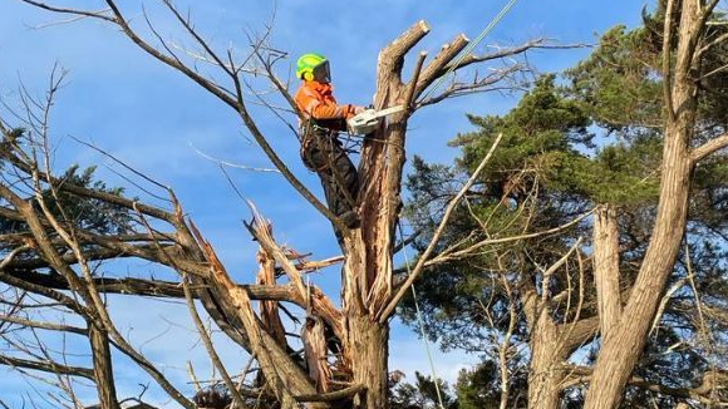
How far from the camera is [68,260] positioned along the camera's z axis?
25.4 feet

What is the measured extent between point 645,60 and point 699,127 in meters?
0.88

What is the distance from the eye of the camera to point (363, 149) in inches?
313

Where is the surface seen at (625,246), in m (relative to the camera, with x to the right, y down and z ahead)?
(2.30, 0.37, 10.11)

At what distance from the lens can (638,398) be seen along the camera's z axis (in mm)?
9942

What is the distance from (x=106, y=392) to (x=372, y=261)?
2.29 meters

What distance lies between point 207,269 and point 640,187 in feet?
11.7

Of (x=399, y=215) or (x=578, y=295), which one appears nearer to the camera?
(x=399, y=215)

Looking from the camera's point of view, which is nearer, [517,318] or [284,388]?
[284,388]

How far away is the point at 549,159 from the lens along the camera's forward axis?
31.5 feet

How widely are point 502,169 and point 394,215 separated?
2.23 meters

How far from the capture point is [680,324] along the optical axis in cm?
1048

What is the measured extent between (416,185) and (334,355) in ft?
10.8

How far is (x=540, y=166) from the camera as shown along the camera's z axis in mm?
9582

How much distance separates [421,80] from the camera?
8.04 meters

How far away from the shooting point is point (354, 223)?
7891 mm

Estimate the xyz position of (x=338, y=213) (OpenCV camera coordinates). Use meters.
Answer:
(-0.18, 0.07, 7.98)

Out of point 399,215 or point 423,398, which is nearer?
point 399,215

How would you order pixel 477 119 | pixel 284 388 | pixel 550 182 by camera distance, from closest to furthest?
pixel 284 388 → pixel 550 182 → pixel 477 119

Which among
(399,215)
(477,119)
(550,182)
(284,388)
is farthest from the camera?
(477,119)

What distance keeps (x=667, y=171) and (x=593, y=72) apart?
450 centimetres

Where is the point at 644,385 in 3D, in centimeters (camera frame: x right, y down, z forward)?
(217, 141, 885)

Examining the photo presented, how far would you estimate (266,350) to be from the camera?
762 cm
